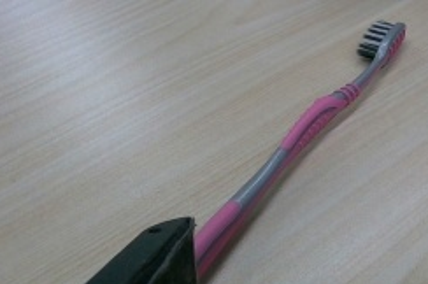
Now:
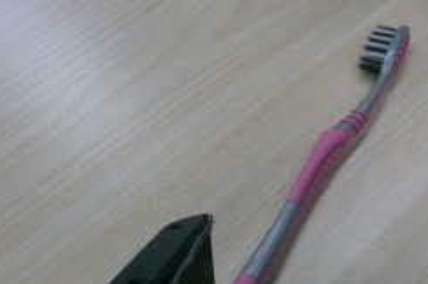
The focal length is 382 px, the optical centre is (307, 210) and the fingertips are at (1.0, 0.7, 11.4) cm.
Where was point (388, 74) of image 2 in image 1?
[382, 58]
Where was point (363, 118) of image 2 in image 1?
[355, 91]
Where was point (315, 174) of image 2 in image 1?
[306, 129]
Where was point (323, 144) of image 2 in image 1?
[316, 106]
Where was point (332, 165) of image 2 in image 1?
[322, 127]
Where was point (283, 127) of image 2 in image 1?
[284, 95]
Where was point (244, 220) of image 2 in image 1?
[239, 166]
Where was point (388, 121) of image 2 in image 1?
[377, 99]
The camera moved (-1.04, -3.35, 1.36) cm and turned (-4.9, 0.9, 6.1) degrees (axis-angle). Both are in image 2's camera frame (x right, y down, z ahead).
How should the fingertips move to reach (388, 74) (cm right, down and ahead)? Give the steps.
Match in image 1: (382, 58)
Lens distortion: small
With the camera's turn undone = (382, 58) rotated by (4.9, -0.9, -6.1) degrees = (360, 12)
Disparity in y = 12 - 74 = -62 px
Pixels from centre = 12 - 210 = -198 px
Depth = (focal length * move down - pixels from centre * move ahead) / disparity = (382 * (-3.35) - (-198) * 1.36) / (-62) = (-1279.7 - (-269.28)) / (-62) = -1010.42 / (-62) = 16.3 cm
Right of the camera = (x - centre x) * depth / focal length = (388 - 307) * 16.3 / 382 = 3.5 cm
Down from the camera = (y - centre y) * depth / focal length = (74 - 210) * 16.3 / 382 = -5.8 cm
Offset = (right, down, depth) - fingertips = (3.5, -5.8, 16.3) - (1.0, 0.7, 11.4) = (2.5, -6.5, 4.9) cm
Would the fingertips close on that exact spot? no
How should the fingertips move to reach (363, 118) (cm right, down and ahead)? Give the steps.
Match in image 1: (355, 91)
Lens distortion: small
With the camera's turn undone = (355, 91) rotated by (4.9, -0.9, -6.1) degrees = (335, 50)
Disparity in y = 50 - 118 = -68 px
Pixels from centre = 50 - 210 = -160 px
Depth = (focal length * move down - pixels from centre * move ahead) / disparity = (382 * (-3.35) - (-160) * 1.36) / (-68) = (-1279.7 - (-217.6)) / (-68) = -1062.1 / (-68) = 15.6 cm
Right of the camera = (x - centre x) * depth / focal length = (363 - 307) * 15.6 / 382 = 2.3 cm
Down from the camera = (y - centre y) * depth / focal length = (118 - 210) * 15.6 / 382 = -3.8 cm
Offset = (right, down, depth) - fingertips = (2.3, -3.8, 15.6) - (1.0, 0.7, 11.4) = (1.3, -4.5, 4.2) cm
Would the fingertips close on that exact spot? no
